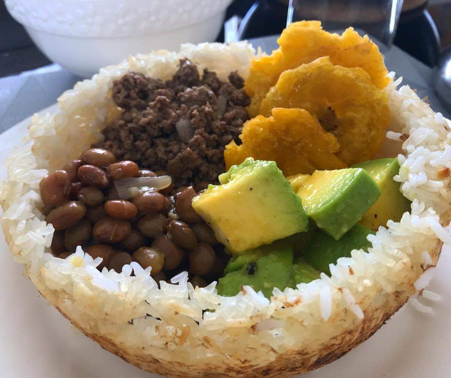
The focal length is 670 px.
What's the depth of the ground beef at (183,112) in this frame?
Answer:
252 mm
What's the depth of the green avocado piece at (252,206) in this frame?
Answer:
207 mm
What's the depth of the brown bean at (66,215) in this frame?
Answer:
218 mm
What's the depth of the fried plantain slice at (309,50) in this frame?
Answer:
252 mm
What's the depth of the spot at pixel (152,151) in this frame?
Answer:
249 mm
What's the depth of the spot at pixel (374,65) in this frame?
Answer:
247 mm
